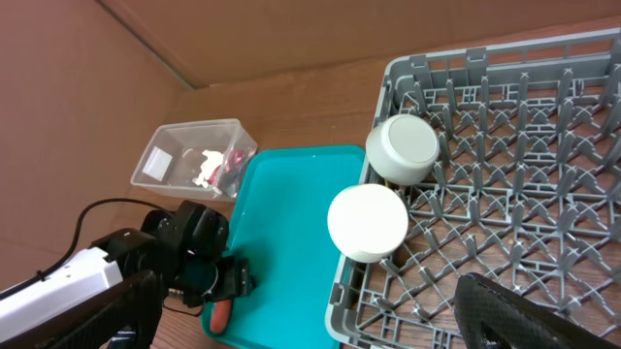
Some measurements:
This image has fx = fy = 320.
Prompt: Depth estimate for the surface at (x=465, y=137), please. In mm, please. Answer in JSON.
Response: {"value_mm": 549}

Prompt: How far is the surface at (x=556, y=326) from where the picture was taken in mm? Answer in JSON.
Response: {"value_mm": 61}

Prompt: Between the surface at (x=125, y=307) and the surface at (x=556, y=326), what's the distance in mm? Answer in JSON.
Response: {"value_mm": 95}

Prompt: Does the camera see the surface at (x=606, y=234) from a shorter distance than the surface at (x=316, y=274)? Answer in JSON.
Response: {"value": true}

Prompt: Which lies at the greater depth: the surface at (x=125, y=307) or the surface at (x=414, y=240)? Answer in JSON.
Response: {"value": "surface at (x=414, y=240)"}

Prompt: How far is the surface at (x=316, y=274) located from the surface at (x=414, y=240) in mm? Answer in JSON.
Response: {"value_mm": 181}

Prompt: Estimate the distance that separates the surface at (x=465, y=137) and the surface at (x=312, y=60). In mm, please. Answer in JSON.
Response: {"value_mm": 445}

Prompt: Please report the distance between the lens and the surface at (x=312, y=60). In mm, please. Answer in JSON.
Response: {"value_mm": 825}

